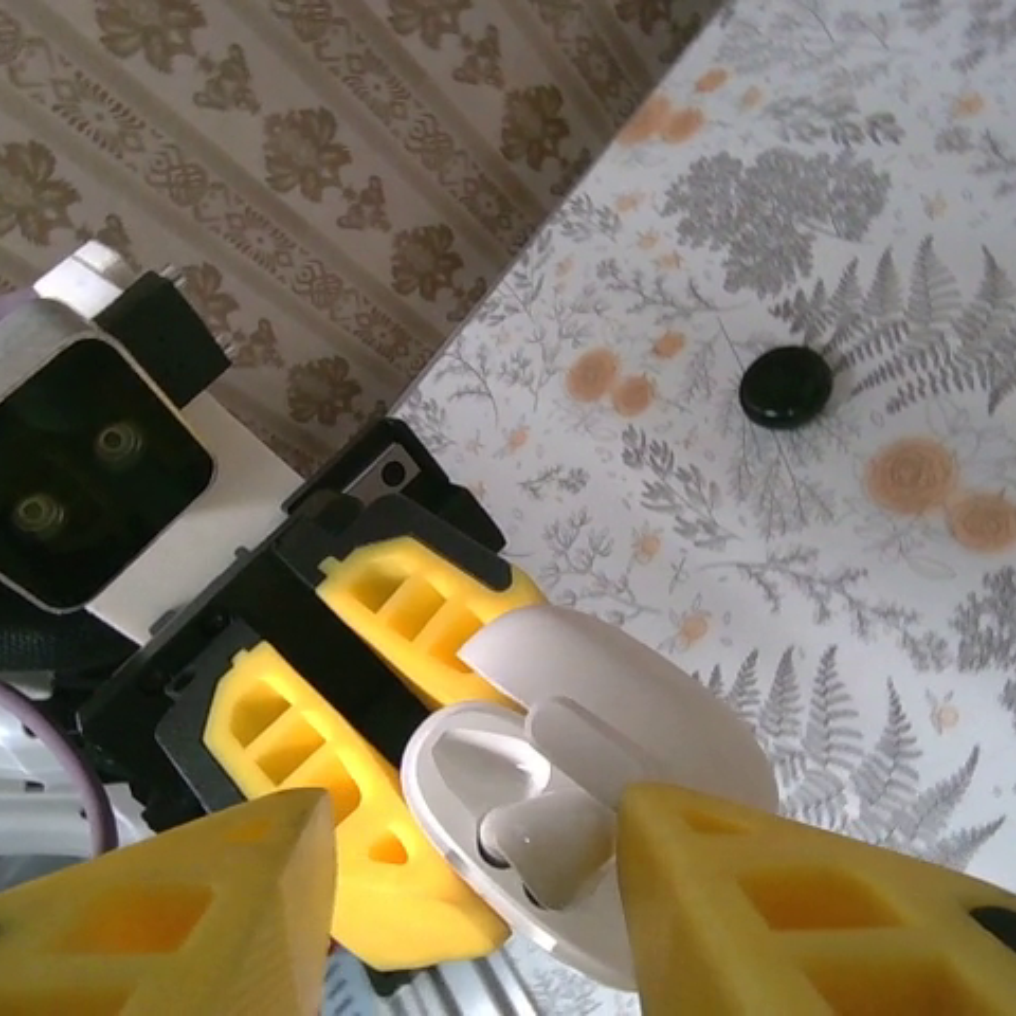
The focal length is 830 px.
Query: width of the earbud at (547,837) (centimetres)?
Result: 1.3 centimeters
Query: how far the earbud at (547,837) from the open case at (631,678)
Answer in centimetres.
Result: 2.1 centimeters
